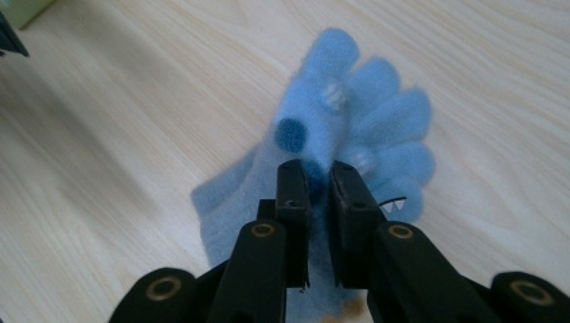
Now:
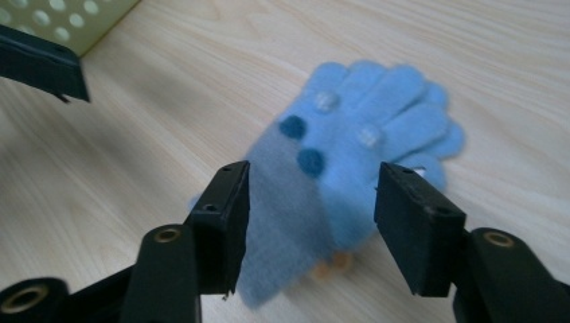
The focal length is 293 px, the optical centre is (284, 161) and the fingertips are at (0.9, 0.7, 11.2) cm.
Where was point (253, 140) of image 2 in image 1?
[238, 140]
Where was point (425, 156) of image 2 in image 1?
[407, 180]
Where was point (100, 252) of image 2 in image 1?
[77, 232]
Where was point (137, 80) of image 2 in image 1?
[112, 51]
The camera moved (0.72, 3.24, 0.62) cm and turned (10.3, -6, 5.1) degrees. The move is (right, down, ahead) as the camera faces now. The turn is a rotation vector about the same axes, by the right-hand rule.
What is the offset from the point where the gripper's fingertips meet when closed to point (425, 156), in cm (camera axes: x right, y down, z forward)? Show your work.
In image 1: (407, 180)
Lens distortion: small
Without the rotation = (407, 180) rotated by (-10.3, 6, -5.1) degrees = (453, 223)
Parallax in y = 223 - 156 = 67 px
Pixels from centre = 223 - 161 = 62 px
Depth = (focal length * move down - pixels from centre * move ahead) / parallax = (293 * 3.24 - 62 * 0.62) / 67 = (949.32 - 38.44) / 67 = 910.88 / 67 = 13.6 cm
Right of the camera = (x - centre x) * depth / focal length = (425 - 284) * 13.6 / 293 = 6.5 cm
Down from the camera = (y - centre y) * depth / focal length = (156 - 161) * 13.6 / 293 = -0.2 cm
Offset = (right, down, depth) - fingertips = (6.5, -0.2, 13.6) - (0.9, 0.7, 11.2) = (5.6, -0.9, 2.4) cm
Would closing now pinch that exact spot? no
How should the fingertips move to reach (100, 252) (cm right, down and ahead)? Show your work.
In image 1: (77, 232)
Lens distortion: small
Without the rotation = (77, 232) rotated by (-10.3, 6, -5.1) degrees = (118, 301)
Parallax in y = 301 - 252 = 49 px
Pixels from centre = 301 - 161 = 140 px
Depth = (focal length * move down - pixels from centre * move ahead) / parallax = (293 * 3.24 - 140 * 0.62) / 49 = (949.32 - 86.8) / 49 = 862.52 / 49 = 17.6 cm
Right of the camera ≈ -11.2 cm
Down from the camera ≈ 5.5 cm
Offset = (right, down, depth) - fingertips = (-11.2, 5.5, 17.6) - (0.9, 0.7, 11.2) = (-12.1, 4.8, 6.4) cm
Would closing now pinch that exact spot? no
